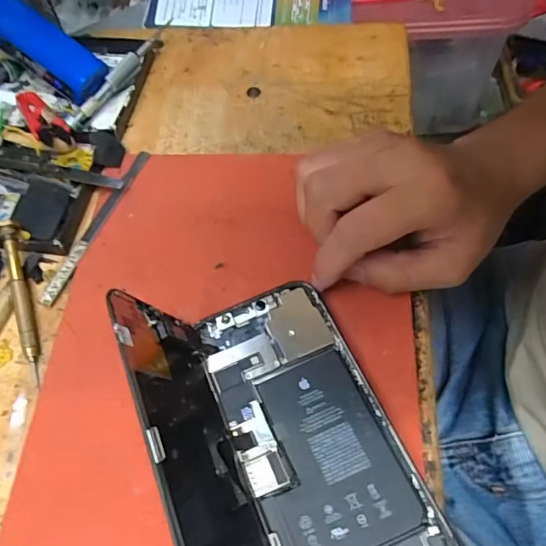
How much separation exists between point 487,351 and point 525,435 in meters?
0.073

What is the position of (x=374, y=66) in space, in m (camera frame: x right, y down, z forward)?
(0.077, -0.159, 0.385)

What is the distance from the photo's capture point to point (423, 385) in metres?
0.260

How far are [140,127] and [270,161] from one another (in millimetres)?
108

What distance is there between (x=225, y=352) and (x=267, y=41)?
277mm

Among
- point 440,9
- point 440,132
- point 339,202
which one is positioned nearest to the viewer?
point 339,202

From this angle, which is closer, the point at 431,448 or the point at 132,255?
the point at 431,448

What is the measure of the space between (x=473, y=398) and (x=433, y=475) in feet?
0.595

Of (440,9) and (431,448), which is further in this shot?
(440,9)

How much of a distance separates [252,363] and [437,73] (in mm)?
402

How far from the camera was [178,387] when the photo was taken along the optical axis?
0.267m

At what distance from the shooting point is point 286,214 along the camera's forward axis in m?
0.317

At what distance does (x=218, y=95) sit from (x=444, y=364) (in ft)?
0.970

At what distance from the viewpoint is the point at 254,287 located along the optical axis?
11.35 inches

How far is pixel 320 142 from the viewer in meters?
0.350

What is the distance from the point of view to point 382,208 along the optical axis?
247 millimetres

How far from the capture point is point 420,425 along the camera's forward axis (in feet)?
0.818

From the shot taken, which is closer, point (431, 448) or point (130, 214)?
point (431, 448)

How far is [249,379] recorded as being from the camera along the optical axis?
0.830 feet

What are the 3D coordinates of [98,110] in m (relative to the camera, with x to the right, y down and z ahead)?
(-0.136, -0.126, 0.372)

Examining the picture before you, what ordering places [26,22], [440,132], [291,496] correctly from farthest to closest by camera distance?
[440,132], [26,22], [291,496]

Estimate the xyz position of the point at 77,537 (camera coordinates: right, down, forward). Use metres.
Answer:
(-0.093, 0.126, 0.221)

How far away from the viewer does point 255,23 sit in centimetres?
44.0
